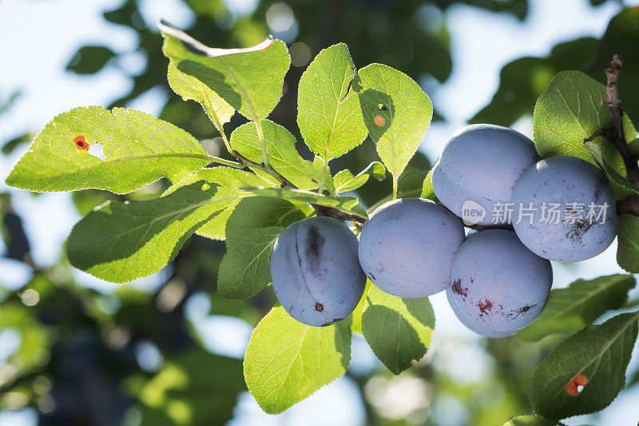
<question>What depth would a depth sensor at the camera report for the green leaf at (120, 145) in mm? Answer in a sentence.</question>
<answer>The green leaf at (120, 145) is at a depth of 285 millimetres.</answer>
<question>What is the depth value of pixel (299, 179) in mm? Answer in a sentence.</question>
<answer>The camera's distance to pixel (299, 179) comes out to 300 millimetres.</answer>
<question>depth of pixel (273, 69)
Answer in mm. Answer in a sentence.</question>
<answer>In camera coordinates, pixel (273, 69) has a depth of 276 millimetres.</answer>
